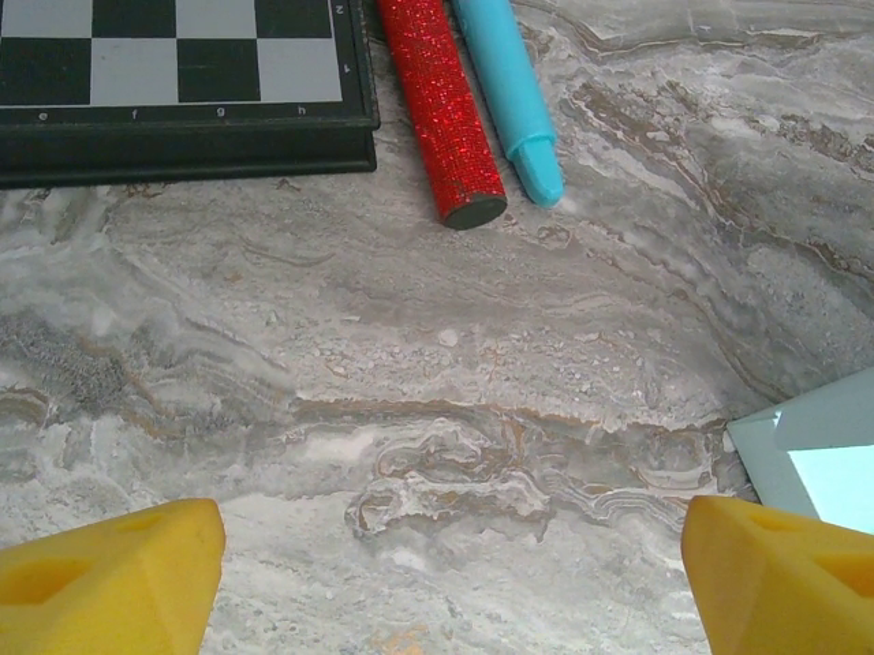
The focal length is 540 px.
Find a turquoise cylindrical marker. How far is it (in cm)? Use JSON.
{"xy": [508, 96], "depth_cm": 31.8}
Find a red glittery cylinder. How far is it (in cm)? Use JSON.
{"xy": [440, 111], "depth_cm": 29.7}
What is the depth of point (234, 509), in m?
0.256
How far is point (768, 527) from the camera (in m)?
0.077
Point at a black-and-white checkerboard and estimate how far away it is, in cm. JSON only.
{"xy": [179, 82], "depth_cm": 26.8}
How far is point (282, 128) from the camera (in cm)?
27.4
